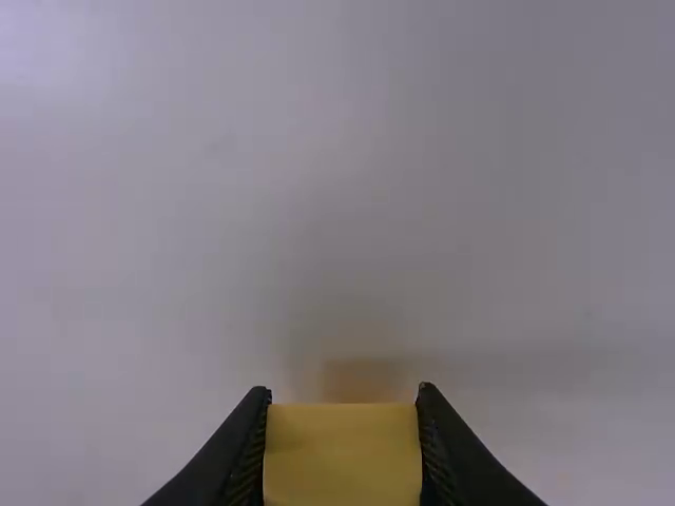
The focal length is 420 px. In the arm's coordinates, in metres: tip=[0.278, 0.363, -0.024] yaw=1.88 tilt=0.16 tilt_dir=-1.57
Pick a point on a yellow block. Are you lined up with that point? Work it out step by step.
Yellow block: pixel (342, 452)
Where the gripper would land: (341, 409)
Gap right in the image ~ 0.002 m
Gap up in the image ~ -0.001 m
Image right, in the arm's axes = (cos(yaw), sin(yaw)) = (cos(1.88), sin(1.88)) = (-0.304, 0.953)
Image up, in the arm's axes = (-sin(yaw), cos(yaw)) = (-0.953, -0.304)
Move = gap right * image right + gap up * image up = 0.002 * (-0.304, 0.953) + (-0.001) * (-0.953, -0.304) = (0.000, 0.002) m
Target = tip + move = (0.278, 0.363) + (0.000, 0.002) = (0.278, 0.365) m
Length of the move = sqrt(0.000**2 + 0.002**2) = 0.002 m
Lined up (within 0.02 m)? 0.002 < 0.02, so yes
